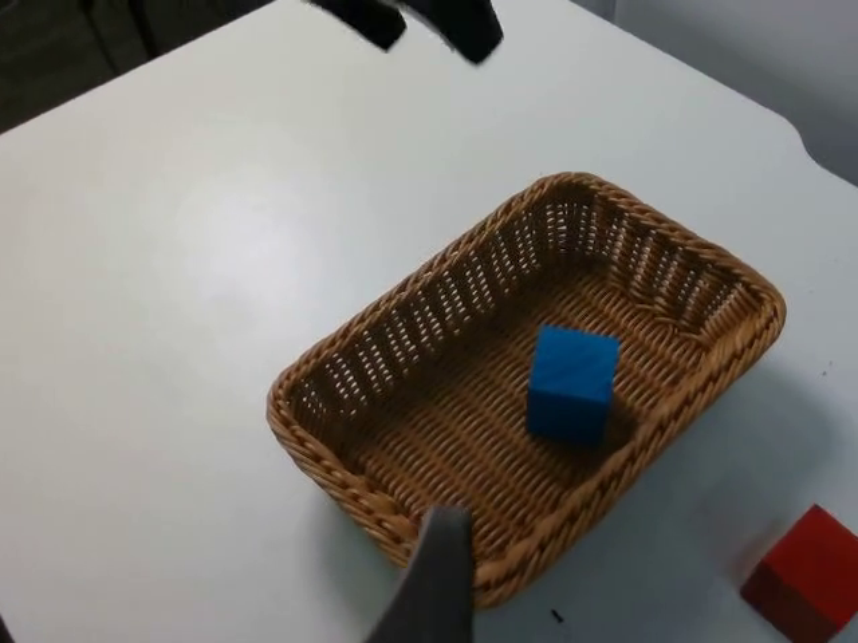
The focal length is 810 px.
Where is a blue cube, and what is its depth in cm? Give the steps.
Position in the image: (574, 386)
Endpoints: (560, 443), (581, 331)
Span in the image = √((581 − 560)² + (443 − 331)²) = 114 px
Physical span ≈ 7.4 cm
Depth = focal length × physical span ÷ span in the image = 810 × 7.4 ÷ 114 = 52.6 cm
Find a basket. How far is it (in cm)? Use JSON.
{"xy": [390, 361], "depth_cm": 55.2}
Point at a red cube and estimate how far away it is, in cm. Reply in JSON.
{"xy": [805, 575], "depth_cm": 43.0}
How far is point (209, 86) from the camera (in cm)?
79.7
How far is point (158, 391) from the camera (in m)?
0.581
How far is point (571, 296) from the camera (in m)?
0.604
